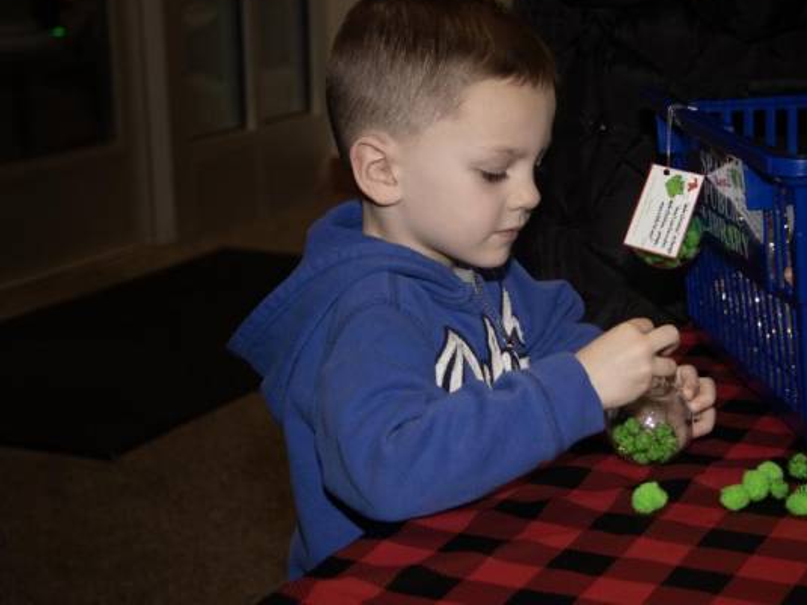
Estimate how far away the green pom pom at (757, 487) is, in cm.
109.3
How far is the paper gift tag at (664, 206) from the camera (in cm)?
127.7
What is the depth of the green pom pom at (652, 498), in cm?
108.0
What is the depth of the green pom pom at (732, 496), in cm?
108.2
